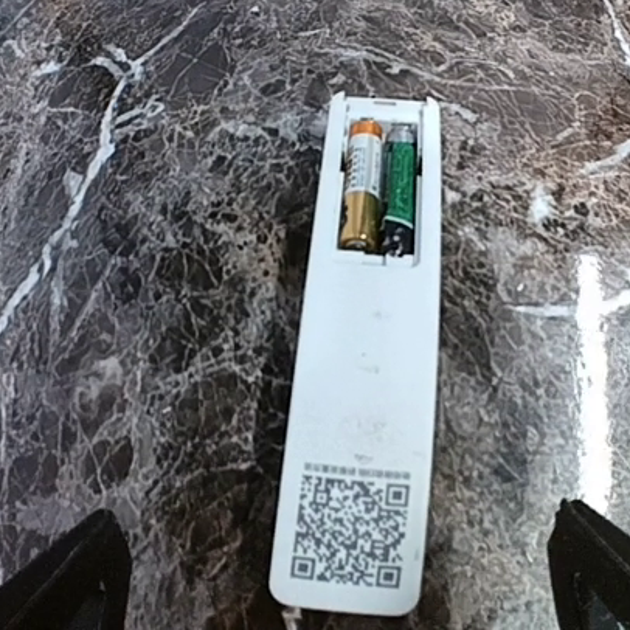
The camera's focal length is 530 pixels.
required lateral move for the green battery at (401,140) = right
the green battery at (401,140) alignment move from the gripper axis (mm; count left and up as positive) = (-19, +56)
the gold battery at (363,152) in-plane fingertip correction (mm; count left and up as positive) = (-7, +52)
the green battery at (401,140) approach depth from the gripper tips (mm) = 98
